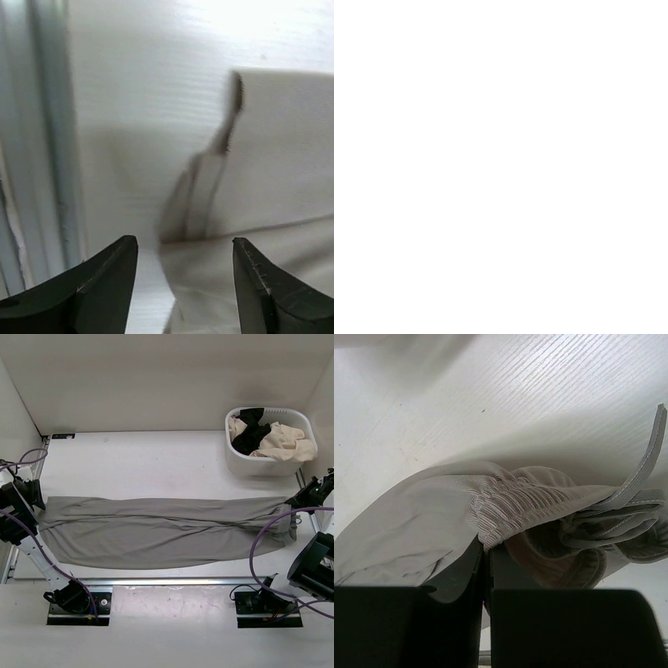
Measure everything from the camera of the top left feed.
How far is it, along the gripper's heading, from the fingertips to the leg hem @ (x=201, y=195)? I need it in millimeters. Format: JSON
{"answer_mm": 25}
